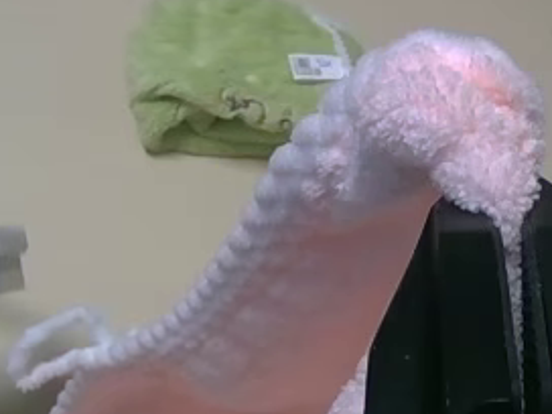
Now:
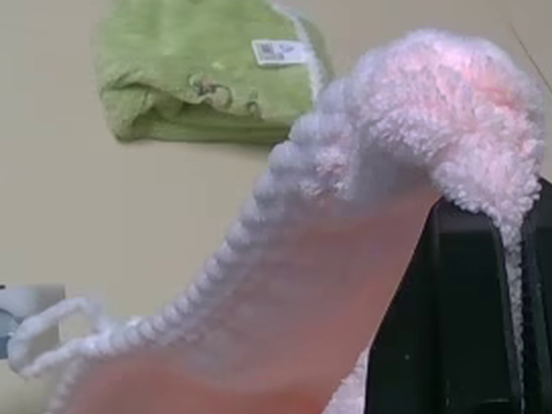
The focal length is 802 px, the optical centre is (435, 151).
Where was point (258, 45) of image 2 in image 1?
[295, 59]
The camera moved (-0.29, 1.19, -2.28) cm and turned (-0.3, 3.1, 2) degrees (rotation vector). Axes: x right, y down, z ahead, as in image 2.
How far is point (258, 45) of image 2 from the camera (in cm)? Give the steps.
In image 1: (295, 59)
Lens distortion: small
With the camera's turn undone = (295, 59) rotated by (0.3, -3.1, -2) degrees = (246, 59)
Shift in y = 59 - 45 = 14 px
Pixels from centre = 59 - 151 = -92 px
Depth = (focal length * move down - pixels from centre * move ahead) / shift = (802 * 1.19 - (-92) * (-2.28)) / 14 = (954.38 - 209.76) / 14 = 744.62 / 14 = 53.2 cm
